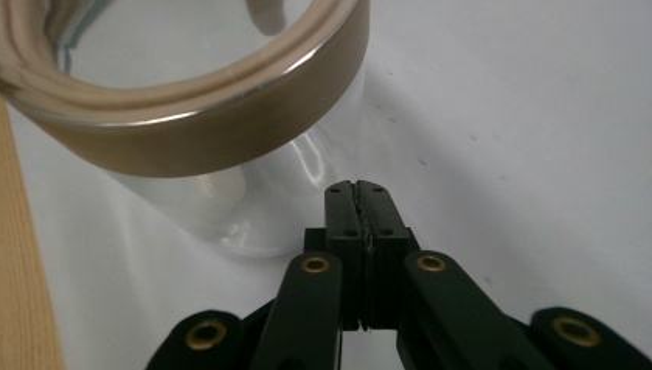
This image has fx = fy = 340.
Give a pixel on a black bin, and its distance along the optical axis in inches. This image doesn't seem to have a black bin in it.
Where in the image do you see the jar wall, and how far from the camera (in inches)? 252,201, 5 in
